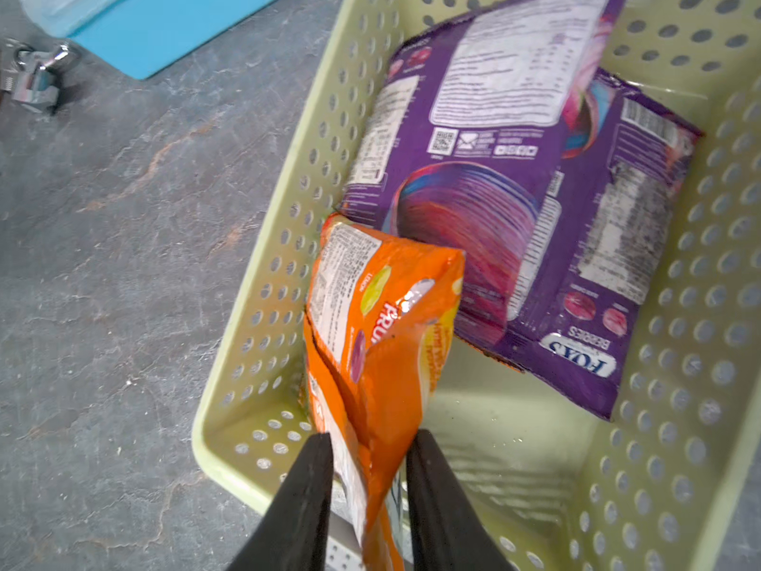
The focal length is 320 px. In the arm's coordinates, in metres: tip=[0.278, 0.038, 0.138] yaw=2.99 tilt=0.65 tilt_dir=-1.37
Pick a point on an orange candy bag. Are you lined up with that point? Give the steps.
Orange candy bag: at (387, 282)
Going straight down, the gripper lands at: (371, 458)
Error right in the image: about 0.003 m
Error up in the image: about 0.050 m
Image right, in the arm's axes = (cos(yaw), sin(yaw)) = (cos(2.99), sin(2.99)) = (-0.989, 0.151)
Image up, in the arm's axes = (-sin(yaw), cos(yaw)) = (-0.151, -0.989)
Move = error right * image right + error up * image up = 0.003 * (-0.989, 0.151) + 0.050 * (-0.151, -0.989) = (-0.011, -0.049) m
New position = tip + move = (0.278, 0.038) + (-0.011, -0.049) = (0.267, -0.011) m
Length of the move = sqrt((-0.011)^2 + (-0.049)^2) = 0.050 m
Lined up (within 0.02 m)? 0.050 >= 0.02, so no
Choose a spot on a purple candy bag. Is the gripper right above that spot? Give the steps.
Purple candy bag: at (501, 167)
Going straight down, the gripper lands at: (371, 458)
Error right in the image: about 0.046 m
Error up in the image: about 0.100 m
Image right, in the arm's axes = (cos(yaw), sin(yaw)) = (cos(2.99), sin(2.99)) = (-0.989, 0.151)
Image up, in the arm's axes = (-sin(yaw), cos(yaw)) = (-0.151, -0.989)
Move = error right * image right + error up * image up = 0.046 * (-0.989, 0.151) + 0.100 * (-0.151, -0.989) = (-0.061, -0.092) m
New position = tip + move = (0.278, 0.038) + (-0.061, -0.092) = (0.217, -0.054) m
Length of the move = sqrt((-0.061)^2 + (-0.092)^2) = 0.110 m
Lined up (within 0.02 m)? 0.110 >= 0.02, so no
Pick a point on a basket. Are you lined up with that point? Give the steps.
Basket: at (590, 494)
Going straight down, the gripper lands at: (371, 458)
Error right in the image: about 0.093 m
Error up in the image: about -0.047 m
Image right, in the arm's axes = (cos(yaw), sin(yaw)) = (cos(2.99), sin(2.99)) = (-0.989, 0.151)
Image up, in the arm's axes = (-sin(yaw), cos(yaw)) = (-0.151, -0.989)
Move = error right * image right + error up * image up = 0.093 * (-0.989, 0.151) + (-0.047) * (-0.151, -0.989) = (-0.085, 0.061) m
New position = tip + move = (0.278, 0.038) + (-0.085, 0.061) = (0.193, 0.099) m
Length of the move = sqrt((-0.085)^2 + 0.061^2) = 0.105 m
Lined up (within 0.02 m)? 0.105 >= 0.02, so no
